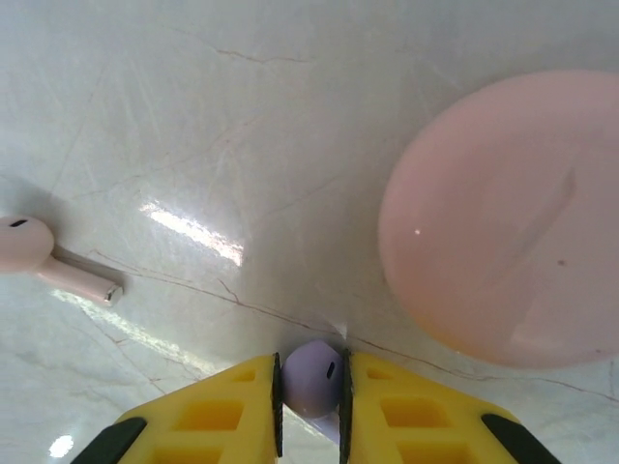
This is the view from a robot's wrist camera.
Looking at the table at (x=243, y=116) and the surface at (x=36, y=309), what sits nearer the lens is the table at (x=243, y=116).
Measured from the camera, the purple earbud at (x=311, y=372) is 8 centimetres away.
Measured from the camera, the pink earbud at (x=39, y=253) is 9 centimetres away.
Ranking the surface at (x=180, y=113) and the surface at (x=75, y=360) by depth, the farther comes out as the surface at (x=75, y=360).
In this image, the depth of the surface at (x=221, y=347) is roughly 10 centimetres.
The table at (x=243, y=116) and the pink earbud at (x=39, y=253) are 6 centimetres apart.
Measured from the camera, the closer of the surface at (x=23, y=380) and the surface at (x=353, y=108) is the surface at (x=353, y=108).
